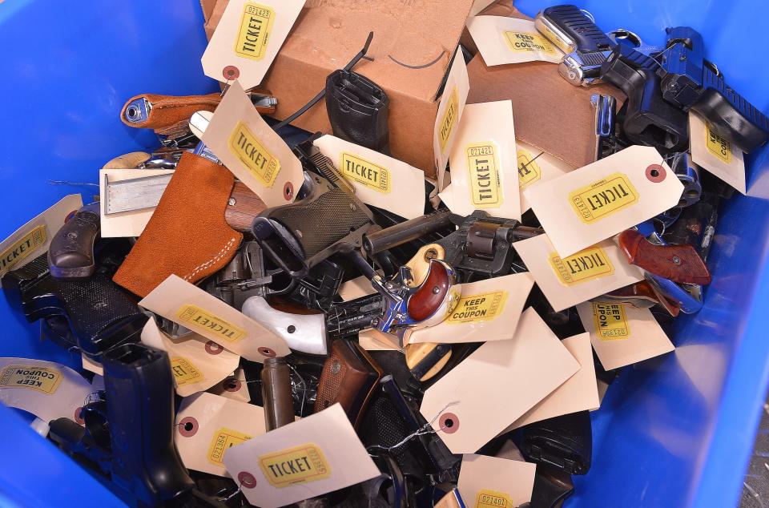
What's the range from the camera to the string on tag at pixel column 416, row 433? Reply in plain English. It's roughly 25.9 inches from the lens.
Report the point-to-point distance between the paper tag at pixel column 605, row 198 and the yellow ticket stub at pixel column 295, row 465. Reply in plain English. About 12.2 inches.
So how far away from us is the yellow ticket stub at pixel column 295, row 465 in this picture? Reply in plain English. The yellow ticket stub at pixel column 295, row 465 sits about 23.8 inches away.
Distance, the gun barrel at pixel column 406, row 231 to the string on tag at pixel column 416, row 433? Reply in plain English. Straight line: 6.1 inches.
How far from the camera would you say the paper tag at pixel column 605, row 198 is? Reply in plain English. The paper tag at pixel column 605, row 198 sits about 26.6 inches away.
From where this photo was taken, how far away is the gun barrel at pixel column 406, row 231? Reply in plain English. I'd estimate 27.2 inches.
